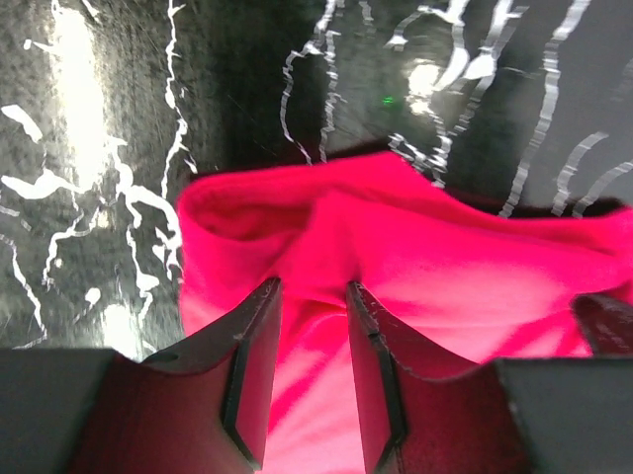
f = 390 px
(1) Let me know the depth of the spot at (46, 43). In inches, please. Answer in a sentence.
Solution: It's about 4.0 inches away.
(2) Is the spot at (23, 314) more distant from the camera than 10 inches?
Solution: no
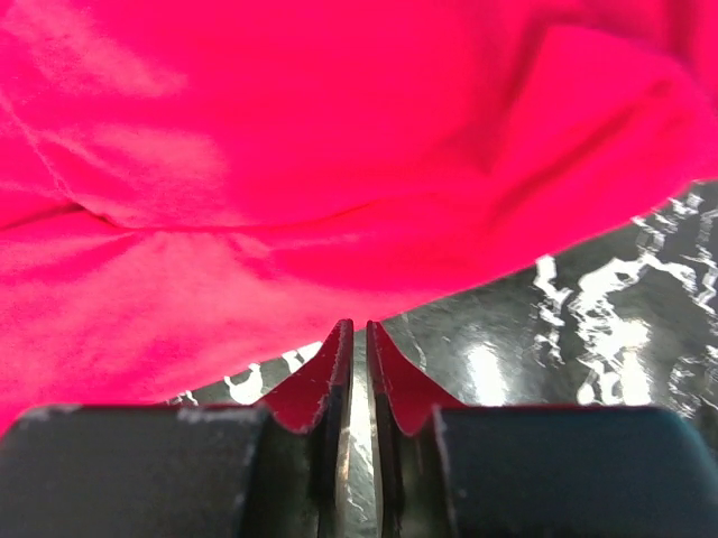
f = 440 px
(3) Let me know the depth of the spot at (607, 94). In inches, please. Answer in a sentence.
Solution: It's about 5.4 inches away.
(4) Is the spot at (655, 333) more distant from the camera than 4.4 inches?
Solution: yes
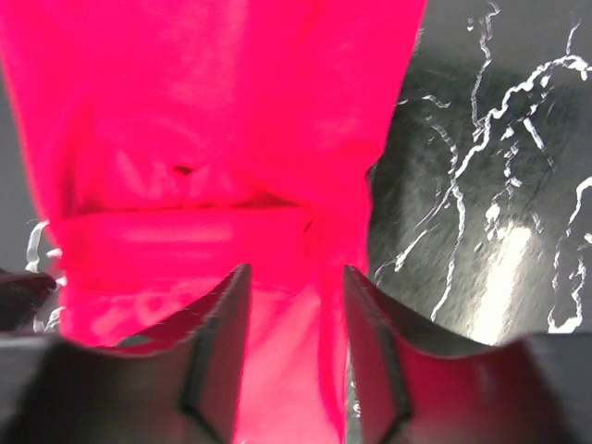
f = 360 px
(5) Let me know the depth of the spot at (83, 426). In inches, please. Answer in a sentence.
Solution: It's about 1.6 inches away.
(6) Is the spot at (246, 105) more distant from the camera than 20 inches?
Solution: no
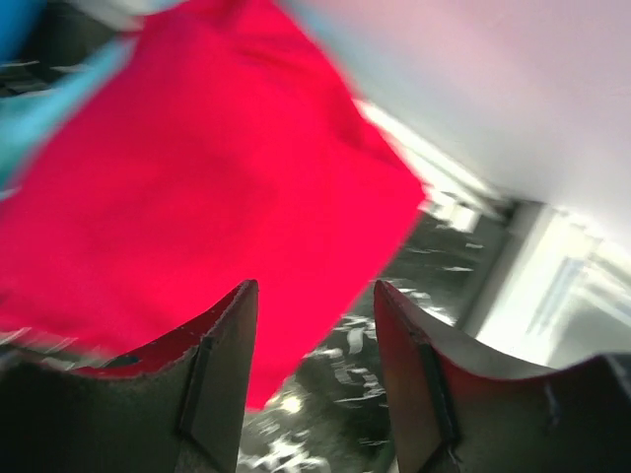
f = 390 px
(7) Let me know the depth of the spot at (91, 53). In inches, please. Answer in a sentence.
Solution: It's about 8.9 inches away.
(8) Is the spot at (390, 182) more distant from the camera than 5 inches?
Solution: yes
